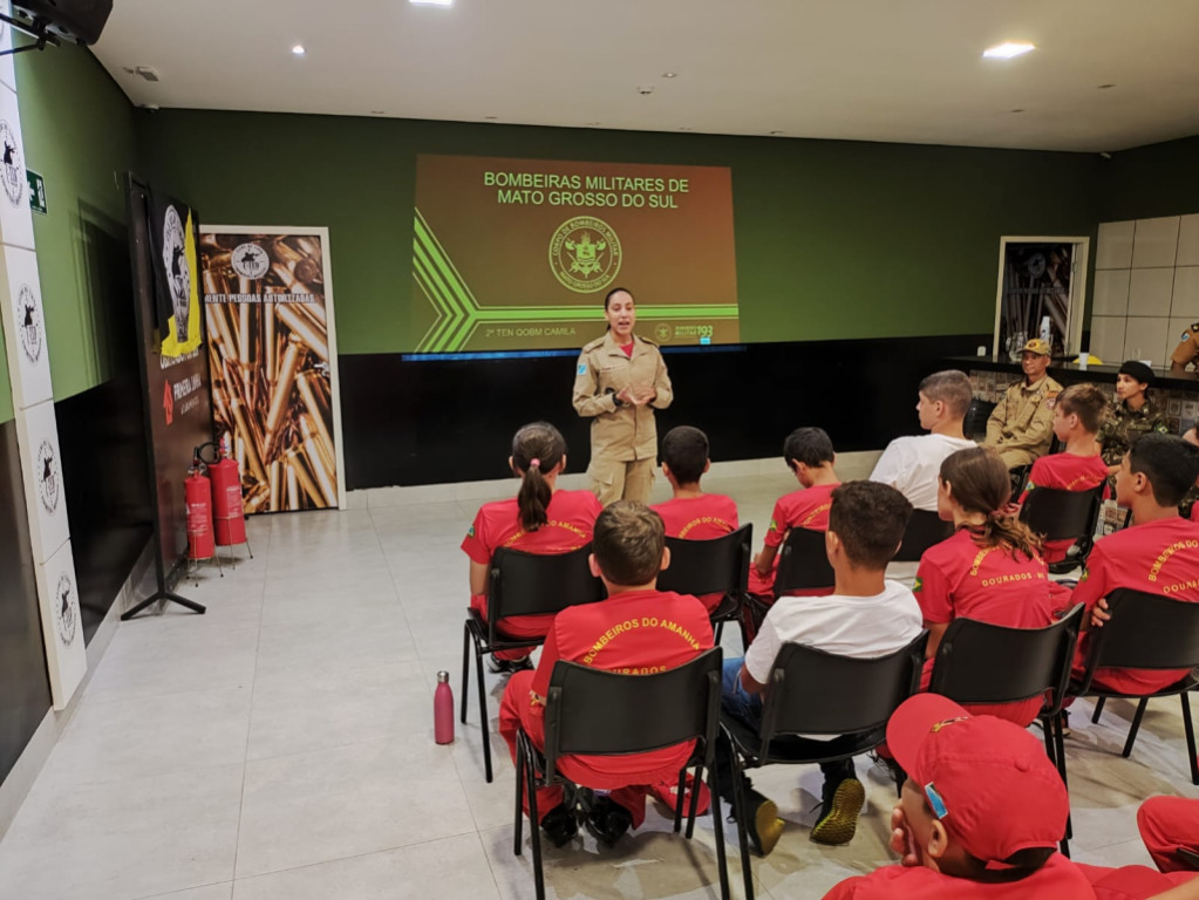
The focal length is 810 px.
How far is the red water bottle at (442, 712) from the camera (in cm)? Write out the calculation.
Edges: (442, 670), (444, 745)
Physical size ≈ 27.2 cm
Size in the image = √((444 - 442)² + (745 - 670)²) = 75 px
Distance = focal length × physical size / size in the image = 810 × 27.2 / 75 = 293.8 cm
